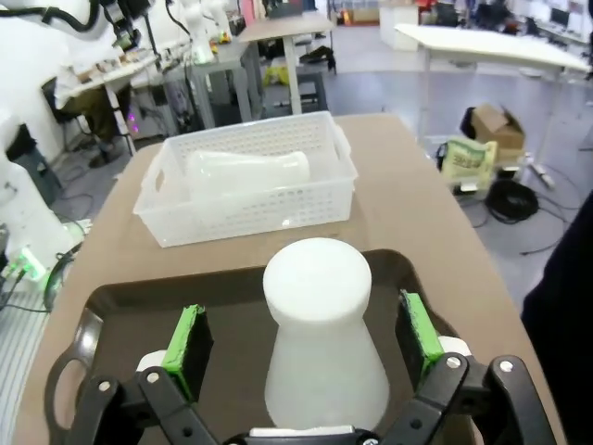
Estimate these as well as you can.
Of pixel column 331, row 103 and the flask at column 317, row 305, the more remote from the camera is pixel column 331, row 103.
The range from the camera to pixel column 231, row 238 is 17.6 inches.
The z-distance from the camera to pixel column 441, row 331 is 10.9 inches.
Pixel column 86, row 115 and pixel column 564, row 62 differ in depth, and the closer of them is pixel column 564, row 62.
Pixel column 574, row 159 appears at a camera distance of 79.9 inches.
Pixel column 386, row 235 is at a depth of 16.5 inches.
